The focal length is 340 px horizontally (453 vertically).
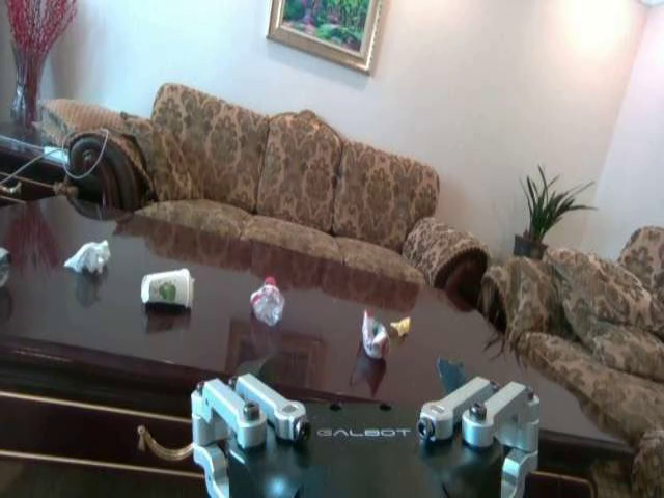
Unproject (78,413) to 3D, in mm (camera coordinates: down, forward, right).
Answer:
(222, 618, -477)

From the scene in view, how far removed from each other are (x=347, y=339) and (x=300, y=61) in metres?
2.082

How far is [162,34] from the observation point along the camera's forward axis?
2.362 m

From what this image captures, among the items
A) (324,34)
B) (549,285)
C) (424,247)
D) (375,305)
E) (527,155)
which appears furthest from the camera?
(527,155)

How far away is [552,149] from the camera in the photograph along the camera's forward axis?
2844 mm

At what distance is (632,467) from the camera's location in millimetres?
1072

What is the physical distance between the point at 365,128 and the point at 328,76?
406 millimetres

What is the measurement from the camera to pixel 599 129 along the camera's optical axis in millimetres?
2867

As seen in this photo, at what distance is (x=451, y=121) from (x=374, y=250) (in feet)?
3.831

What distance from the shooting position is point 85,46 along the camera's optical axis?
2313mm

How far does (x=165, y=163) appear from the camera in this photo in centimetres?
183.7

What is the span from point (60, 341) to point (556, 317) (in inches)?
73.98

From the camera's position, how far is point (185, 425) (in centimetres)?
64.9

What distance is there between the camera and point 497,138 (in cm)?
277.2

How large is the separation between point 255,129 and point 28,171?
121.0 cm

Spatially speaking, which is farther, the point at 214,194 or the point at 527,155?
the point at 527,155

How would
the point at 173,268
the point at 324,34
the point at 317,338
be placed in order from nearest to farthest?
the point at 317,338 → the point at 173,268 → the point at 324,34

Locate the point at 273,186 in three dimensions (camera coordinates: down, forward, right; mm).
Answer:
(-345, 2295, -424)

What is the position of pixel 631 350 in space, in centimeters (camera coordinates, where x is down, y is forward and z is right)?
(29.7, 136.9, 121.0)

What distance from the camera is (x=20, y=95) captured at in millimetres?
2119

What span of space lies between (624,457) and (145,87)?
2884 mm

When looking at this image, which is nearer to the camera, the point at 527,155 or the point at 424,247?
the point at 424,247

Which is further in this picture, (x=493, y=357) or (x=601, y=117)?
(x=601, y=117)
